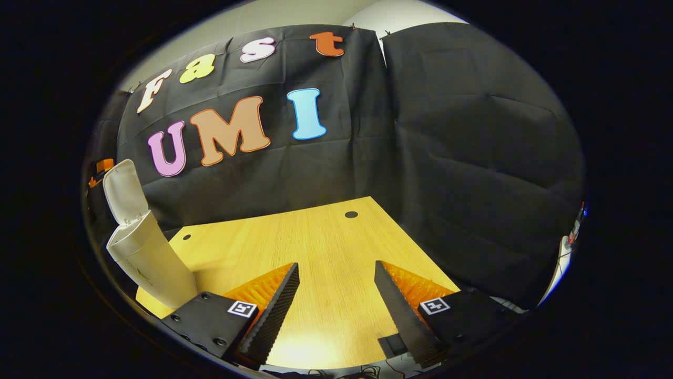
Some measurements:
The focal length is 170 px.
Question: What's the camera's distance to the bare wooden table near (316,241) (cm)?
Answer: 59.1 centimetres

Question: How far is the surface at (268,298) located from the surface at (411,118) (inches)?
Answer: 40.9 inches

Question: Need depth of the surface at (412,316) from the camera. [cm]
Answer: 6.7 centimetres

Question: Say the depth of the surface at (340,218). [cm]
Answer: 74.4 centimetres

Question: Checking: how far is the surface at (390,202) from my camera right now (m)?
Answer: 1.092 metres

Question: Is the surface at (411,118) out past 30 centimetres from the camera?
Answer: yes

